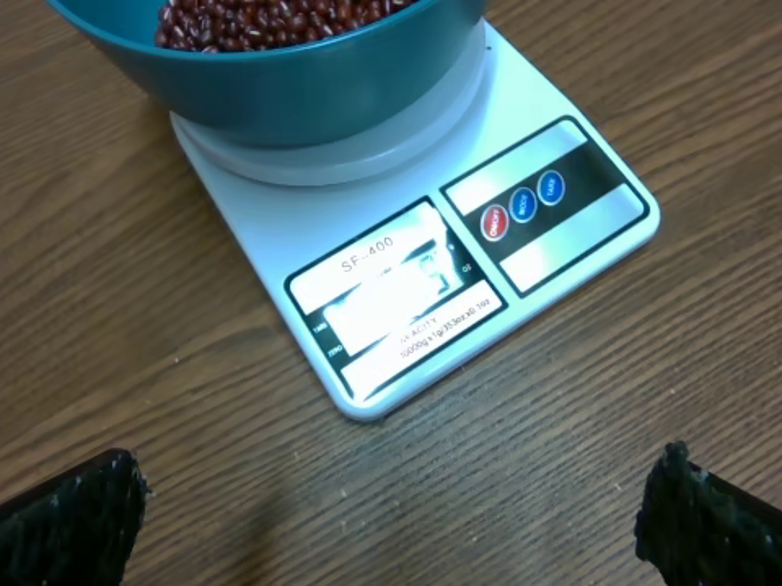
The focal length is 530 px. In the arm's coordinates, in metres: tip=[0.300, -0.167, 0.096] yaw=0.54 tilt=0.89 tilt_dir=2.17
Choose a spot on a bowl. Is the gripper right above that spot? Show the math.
Bowl: pixel (295, 96)
Going straight down, the gripper lands at: (417, 510)
Error right in the picture ≈ -0.035 m
Error up in the picture ≈ 0.112 m
Picture right, in the arm's axes = (cos(yaw), sin(yaw)) = (cos(0.54), sin(0.54)) = (0.858, 0.514)
Picture up, in the arm's axes = (-sin(yaw), cos(yaw)) = (-0.514, 0.858)
Move = error right * picture right + error up * picture up = -0.035 * (0.858, 0.514) + 0.112 * (-0.514, 0.858) = (-0.088, 0.078) m
Target = tip + move = (0.300, -0.167) + (-0.088, 0.078) = (0.212, -0.089) m
Length of the move = sqrt((-0.088)^2 + 0.078^2) = 0.118 m
Lined up (within 0.02 m)? 0.118 >= 0.02, so no
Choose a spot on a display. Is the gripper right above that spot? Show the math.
Display: pixel (393, 295)
Going straight down, the gripper lands at: (417, 510)
Error right in the picture ≈ -0.009 m
Error up in the picture ≈ 0.075 m
Picture right, in the arm's axes = (cos(yaw), sin(yaw)) = (cos(0.54), sin(0.54)) = (0.858, 0.514)
Picture up, in the arm's axes = (-sin(yaw), cos(yaw)) = (-0.514, 0.858)
Move = error right * picture right + error up * picture up = -0.009 * (0.858, 0.514) + 0.075 * (-0.514, 0.858) = (-0.046, 0.060) m
Target = tip + move = (0.300, -0.167) + (-0.046, 0.060) = (0.254, -0.107) m
Length of the move = sqrt((-0.046)^2 + 0.060^2) = 0.076 m
Lined up (within 0.02 m)? 0.076 >= 0.02, so no
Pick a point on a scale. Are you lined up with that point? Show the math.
Scale: pixel (422, 228)
Going straight down, the gripper lands at: (417, 510)
Error right in the picture ≈ 0.003 m
Error up in the picture ≈ 0.103 m
Picture right, in the arm's axes = (cos(yaw), sin(yaw)) = (cos(0.54), sin(0.54)) = (0.858, 0.514)
Picture up, in the arm's axes = (-sin(yaw), cos(yaw)) = (-0.514, 0.858)
Move = error right * picture right + error up * picture up = 0.003 * (0.858, 0.514) + 0.103 * (-0.514, 0.858) = (-0.050, 0.090) m
Target = tip + move = (0.300, -0.167) + (-0.050, 0.090) = (0.250, -0.077) m
Length of the move = sqrt((-0.050)^2 + 0.090^2) = 0.103 m
Lined up (within 0.02 m)? 0.103 >= 0.02, so no
